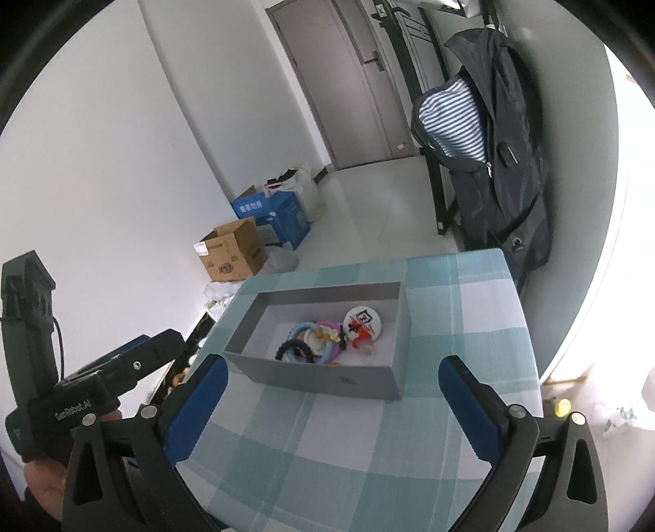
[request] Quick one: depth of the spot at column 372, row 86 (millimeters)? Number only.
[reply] 1704
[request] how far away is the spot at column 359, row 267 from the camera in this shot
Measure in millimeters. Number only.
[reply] 381
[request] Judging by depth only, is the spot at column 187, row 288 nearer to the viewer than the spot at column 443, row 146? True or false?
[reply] False
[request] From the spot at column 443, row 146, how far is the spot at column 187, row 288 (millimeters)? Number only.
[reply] 1126
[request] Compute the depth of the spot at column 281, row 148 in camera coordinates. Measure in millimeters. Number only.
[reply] 1725
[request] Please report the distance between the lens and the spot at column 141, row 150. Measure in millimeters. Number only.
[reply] 747
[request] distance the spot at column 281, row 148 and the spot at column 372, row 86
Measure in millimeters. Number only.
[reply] 1014
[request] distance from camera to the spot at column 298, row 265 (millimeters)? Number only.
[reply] 1255
